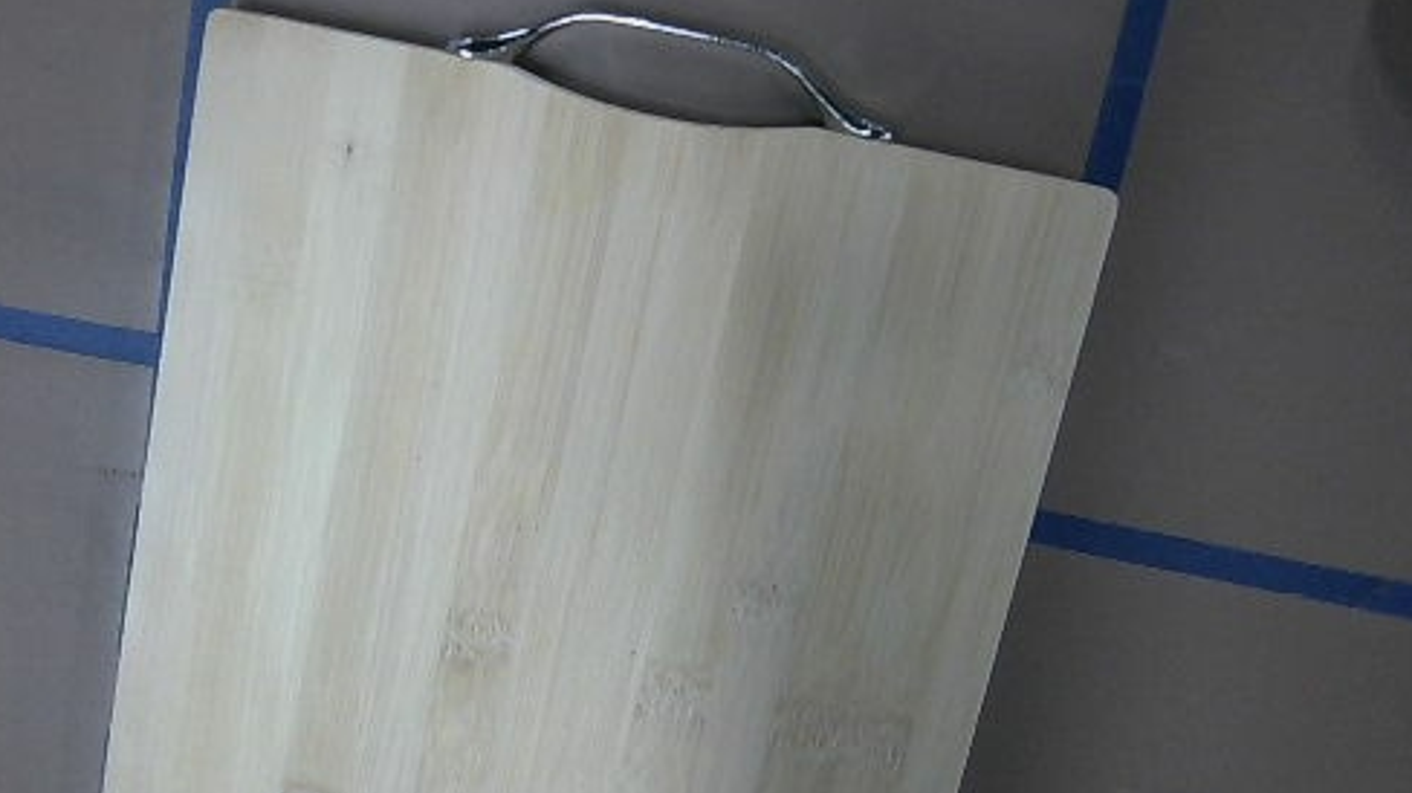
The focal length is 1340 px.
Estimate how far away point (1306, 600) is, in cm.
36.9
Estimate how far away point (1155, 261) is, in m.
0.355
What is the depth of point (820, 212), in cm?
34.8
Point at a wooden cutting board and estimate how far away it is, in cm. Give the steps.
Location: (603, 441)
Edges: (144, 500), (989, 674)
Apparent size = sqrt((989 - 144)^2 + (674 - 500)^2) = 863 px
Real size: about 24.0 cm
Distance from the camera = focal length * real size / apparent size = 1340 * 24.0 / 863 = 37.3 cm
